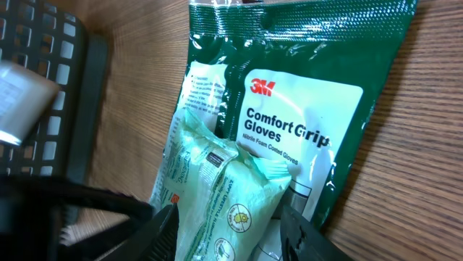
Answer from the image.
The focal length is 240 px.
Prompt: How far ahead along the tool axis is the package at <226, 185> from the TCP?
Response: About 0.8 inches, forward only.

